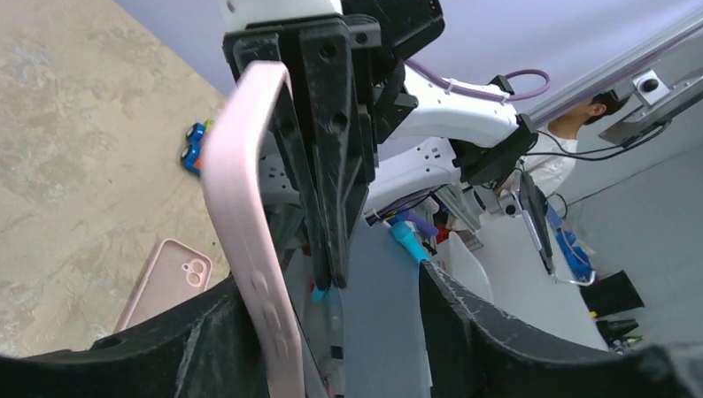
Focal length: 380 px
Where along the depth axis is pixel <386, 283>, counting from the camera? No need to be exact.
87 centimetres
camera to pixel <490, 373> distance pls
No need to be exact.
7 centimetres
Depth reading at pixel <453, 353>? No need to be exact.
9 centimetres
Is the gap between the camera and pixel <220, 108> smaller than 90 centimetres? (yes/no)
yes
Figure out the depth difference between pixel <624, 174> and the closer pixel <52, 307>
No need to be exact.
248 centimetres
